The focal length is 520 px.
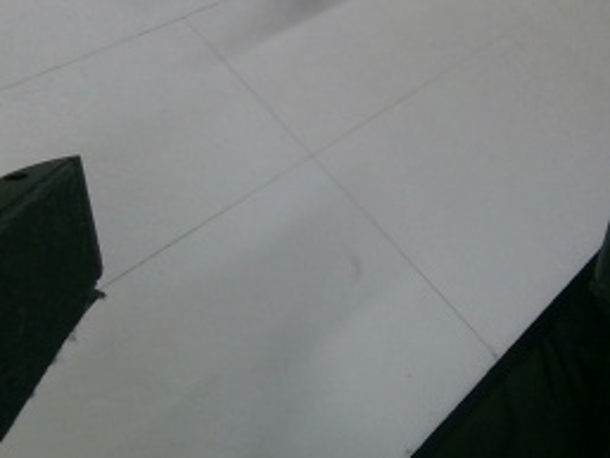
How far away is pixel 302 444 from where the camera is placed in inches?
6.43

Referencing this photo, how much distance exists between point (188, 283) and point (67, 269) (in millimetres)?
101

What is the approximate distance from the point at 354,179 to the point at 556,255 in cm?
9.2

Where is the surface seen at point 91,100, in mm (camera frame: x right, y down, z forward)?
(-86, -51, 207)

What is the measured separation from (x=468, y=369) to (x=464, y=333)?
0.043 ft

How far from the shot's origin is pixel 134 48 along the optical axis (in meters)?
0.223

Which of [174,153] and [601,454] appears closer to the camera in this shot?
[174,153]

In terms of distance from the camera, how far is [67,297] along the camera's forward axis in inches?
3.17

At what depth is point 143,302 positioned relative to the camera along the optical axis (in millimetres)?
174

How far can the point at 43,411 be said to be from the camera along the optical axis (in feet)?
0.505

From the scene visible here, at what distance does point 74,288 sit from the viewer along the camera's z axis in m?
0.082

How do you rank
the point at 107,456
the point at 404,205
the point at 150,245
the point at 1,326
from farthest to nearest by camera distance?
1. the point at 404,205
2. the point at 150,245
3. the point at 107,456
4. the point at 1,326

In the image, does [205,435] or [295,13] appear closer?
[205,435]

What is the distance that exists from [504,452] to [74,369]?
19.6 centimetres

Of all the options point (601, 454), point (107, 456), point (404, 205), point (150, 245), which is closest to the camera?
point (107, 456)

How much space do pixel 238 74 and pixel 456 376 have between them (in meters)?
0.153

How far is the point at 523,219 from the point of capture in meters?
0.222

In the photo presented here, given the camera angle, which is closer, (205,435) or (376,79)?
(205,435)

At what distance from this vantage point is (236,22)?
242 mm

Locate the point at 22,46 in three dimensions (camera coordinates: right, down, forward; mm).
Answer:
(-116, -75, 213)

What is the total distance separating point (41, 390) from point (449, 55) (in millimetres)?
231

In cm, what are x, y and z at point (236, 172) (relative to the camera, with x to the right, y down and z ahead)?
(-2.7, -2.3, 20.5)

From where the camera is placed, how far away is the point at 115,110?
0.679 ft
